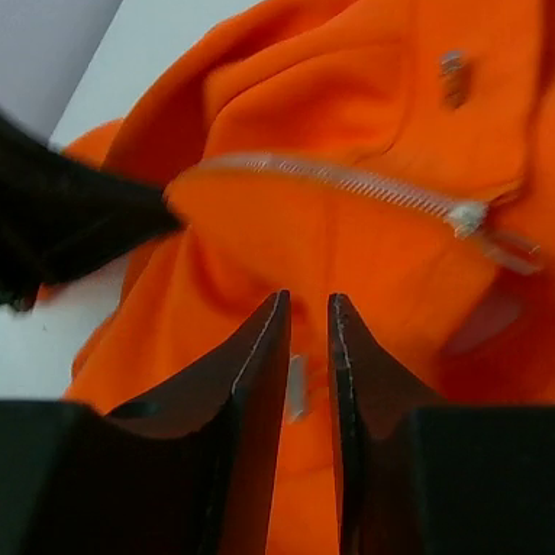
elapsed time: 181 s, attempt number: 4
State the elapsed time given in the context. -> 181 s
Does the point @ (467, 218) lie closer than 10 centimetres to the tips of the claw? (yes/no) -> Yes.
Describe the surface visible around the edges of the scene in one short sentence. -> A plain, pale grey or whitish surface is visible at the upper left.
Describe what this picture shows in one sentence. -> A dark gripper is held over a crumpled orange fabric item with a zipper, while another dark, pointed object reaches in from the left and touches the fabric near one end of the zipper.
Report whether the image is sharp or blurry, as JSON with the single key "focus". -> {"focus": "blurry"}
